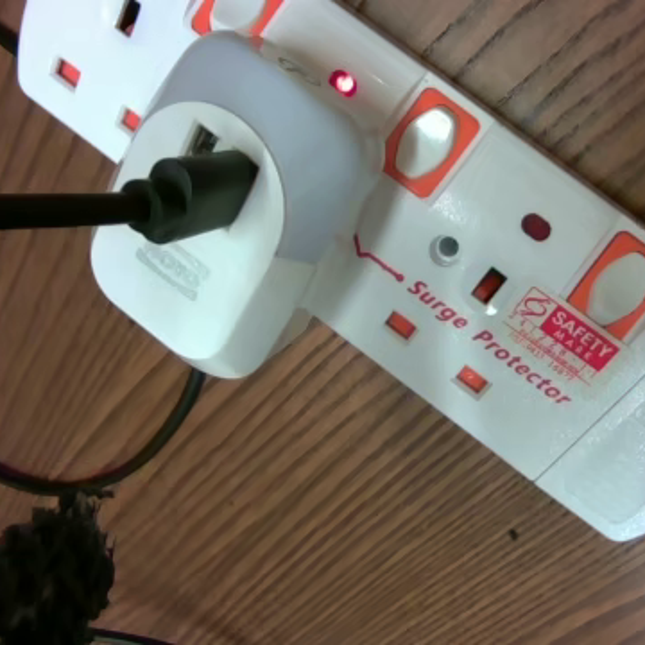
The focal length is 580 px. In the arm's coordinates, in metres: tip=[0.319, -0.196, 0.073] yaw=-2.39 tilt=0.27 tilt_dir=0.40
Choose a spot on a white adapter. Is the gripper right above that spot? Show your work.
White adapter: pixel (232, 283)
Going straight down, the gripper lands at: (459, 389)
Error right in the image ≈ -0.039 m
Error up in the image ≈ 0.034 m
Image right, in the arm's axes = (cos(yaw), sin(yaw)) = (cos(-2.39), sin(-2.39)) = (-0.731, -0.683)
Image up, in the arm's axes = (-sin(yaw), cos(yaw)) = (0.683, -0.731)
Move = error right × image right + error up × image up = -0.039 × (-0.731, -0.683) + 0.034 × (0.683, -0.731) = (0.052, 0.002) m
Target = tip + move = (0.319, -0.196) + (0.052, 0.002) = (0.371, -0.194) m
Distance to move = √(0.052² + 0.002²) = 0.052 m
Lined up (within 0.02 m)? 0.052 ≥ 0.02, so no
